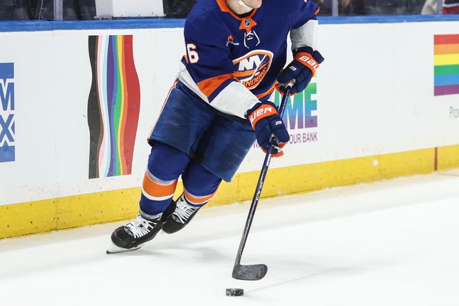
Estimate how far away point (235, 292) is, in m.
6.039
